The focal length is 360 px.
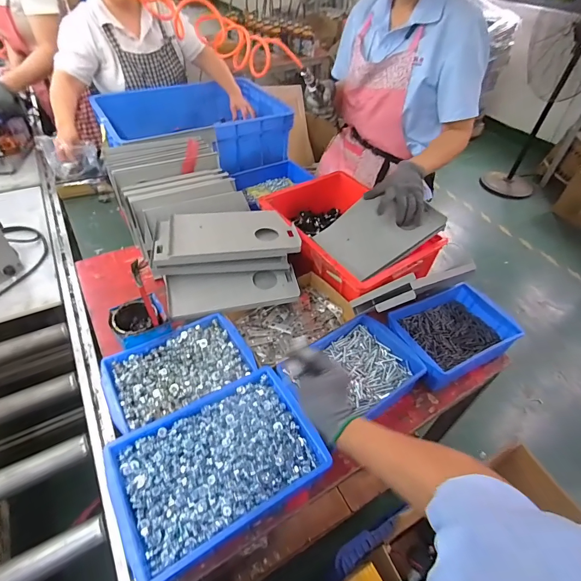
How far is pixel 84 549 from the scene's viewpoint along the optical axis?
555mm

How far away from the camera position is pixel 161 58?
1322mm

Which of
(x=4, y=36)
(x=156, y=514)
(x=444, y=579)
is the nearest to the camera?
(x=444, y=579)

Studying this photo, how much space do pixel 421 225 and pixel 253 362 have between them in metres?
0.505

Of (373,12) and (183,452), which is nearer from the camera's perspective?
(183,452)

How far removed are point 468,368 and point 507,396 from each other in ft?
3.607

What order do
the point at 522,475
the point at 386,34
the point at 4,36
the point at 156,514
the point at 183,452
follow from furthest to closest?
the point at 4,36 > the point at 386,34 > the point at 522,475 > the point at 183,452 > the point at 156,514

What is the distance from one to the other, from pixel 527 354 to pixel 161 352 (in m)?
1.669

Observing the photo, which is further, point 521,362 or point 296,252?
point 521,362

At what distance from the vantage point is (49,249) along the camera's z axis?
39.00 inches

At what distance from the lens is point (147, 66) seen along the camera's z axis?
1.308 meters

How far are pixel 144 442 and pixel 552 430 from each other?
1694mm

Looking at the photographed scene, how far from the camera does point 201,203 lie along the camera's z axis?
0.916 meters

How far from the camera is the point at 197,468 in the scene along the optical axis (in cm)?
55.5

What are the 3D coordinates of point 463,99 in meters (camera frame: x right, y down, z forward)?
(0.424, -0.467, 0.882)

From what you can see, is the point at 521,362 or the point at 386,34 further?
the point at 521,362

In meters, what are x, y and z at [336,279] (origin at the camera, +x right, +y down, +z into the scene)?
(0.105, -0.025, 0.831)

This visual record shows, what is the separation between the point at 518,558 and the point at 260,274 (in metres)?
0.674

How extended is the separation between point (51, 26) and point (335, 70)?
41.58 inches

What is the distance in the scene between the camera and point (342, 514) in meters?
1.072

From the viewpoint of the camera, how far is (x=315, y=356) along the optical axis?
53.6 cm

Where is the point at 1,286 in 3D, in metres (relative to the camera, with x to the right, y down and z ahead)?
(-0.712, -0.009, 0.889)

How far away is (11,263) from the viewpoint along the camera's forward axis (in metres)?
0.900
